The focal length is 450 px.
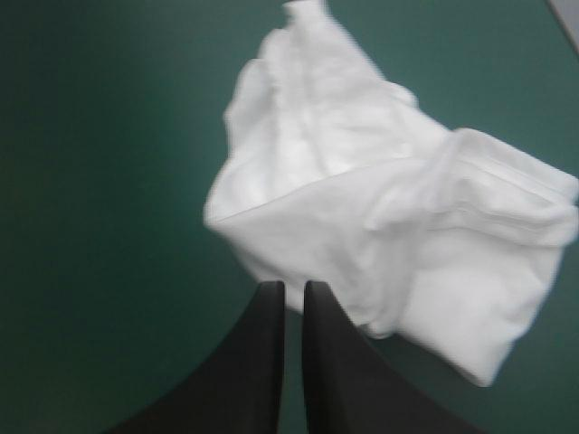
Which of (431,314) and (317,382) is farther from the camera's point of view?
(431,314)

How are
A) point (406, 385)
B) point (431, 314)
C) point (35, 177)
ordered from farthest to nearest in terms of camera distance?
point (35, 177)
point (431, 314)
point (406, 385)

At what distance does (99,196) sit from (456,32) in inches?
11.71

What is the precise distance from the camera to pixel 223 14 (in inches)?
14.34

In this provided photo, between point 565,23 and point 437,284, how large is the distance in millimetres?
212

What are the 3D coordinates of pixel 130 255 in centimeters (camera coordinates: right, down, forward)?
(-11.7, 4.4, 33.2)

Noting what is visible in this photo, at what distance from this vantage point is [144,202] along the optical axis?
34.5 centimetres

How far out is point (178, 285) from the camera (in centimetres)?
32.1

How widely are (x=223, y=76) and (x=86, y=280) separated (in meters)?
0.19

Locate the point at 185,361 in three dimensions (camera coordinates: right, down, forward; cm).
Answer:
(-7.0, 11.3, 30.8)

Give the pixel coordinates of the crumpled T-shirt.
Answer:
[380,207]

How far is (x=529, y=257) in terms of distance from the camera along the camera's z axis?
26.8 cm

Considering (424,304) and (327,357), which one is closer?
(327,357)

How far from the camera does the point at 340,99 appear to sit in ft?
0.96

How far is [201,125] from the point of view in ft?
1.15

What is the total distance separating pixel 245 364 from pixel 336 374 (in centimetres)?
1.6

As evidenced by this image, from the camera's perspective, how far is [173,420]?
0.06 m

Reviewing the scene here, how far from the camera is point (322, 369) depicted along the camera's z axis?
0.260 feet
